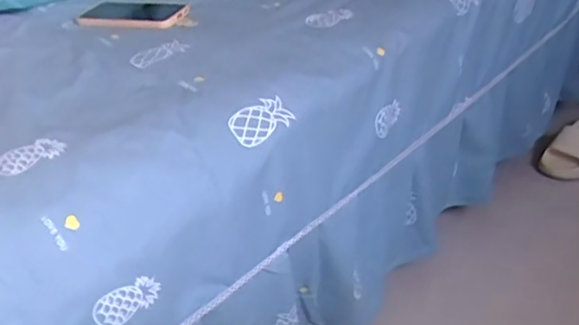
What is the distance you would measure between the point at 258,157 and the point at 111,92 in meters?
0.207

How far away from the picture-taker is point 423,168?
95.4cm

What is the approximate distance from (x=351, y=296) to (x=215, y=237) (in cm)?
35.2

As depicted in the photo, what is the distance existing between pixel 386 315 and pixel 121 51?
601 millimetres

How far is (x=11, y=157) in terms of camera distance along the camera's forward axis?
58.8 cm

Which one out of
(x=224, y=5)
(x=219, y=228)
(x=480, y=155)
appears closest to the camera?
(x=219, y=228)

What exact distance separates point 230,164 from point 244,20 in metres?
0.309

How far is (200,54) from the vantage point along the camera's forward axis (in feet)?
2.492

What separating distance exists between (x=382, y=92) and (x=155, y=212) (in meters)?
0.366

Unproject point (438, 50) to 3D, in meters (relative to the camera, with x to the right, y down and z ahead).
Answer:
(0.224, -0.169, 0.847)

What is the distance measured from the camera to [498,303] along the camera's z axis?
105.3cm

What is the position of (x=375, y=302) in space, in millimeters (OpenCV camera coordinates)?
(147, 240, 960)

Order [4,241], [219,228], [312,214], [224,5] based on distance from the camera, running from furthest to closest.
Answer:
[224,5] > [312,214] > [219,228] > [4,241]

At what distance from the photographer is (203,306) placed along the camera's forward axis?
0.662m

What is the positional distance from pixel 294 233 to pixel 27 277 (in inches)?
12.78

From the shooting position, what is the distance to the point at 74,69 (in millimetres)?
756

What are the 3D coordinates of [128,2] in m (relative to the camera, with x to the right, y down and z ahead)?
(-0.266, -0.265, 0.951)

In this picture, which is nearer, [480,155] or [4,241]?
[4,241]

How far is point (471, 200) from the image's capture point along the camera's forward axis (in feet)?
3.818

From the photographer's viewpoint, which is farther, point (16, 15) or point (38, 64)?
point (16, 15)

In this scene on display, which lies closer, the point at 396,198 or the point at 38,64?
the point at 38,64

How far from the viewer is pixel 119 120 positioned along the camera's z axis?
0.632m

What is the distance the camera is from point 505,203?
1.160 metres
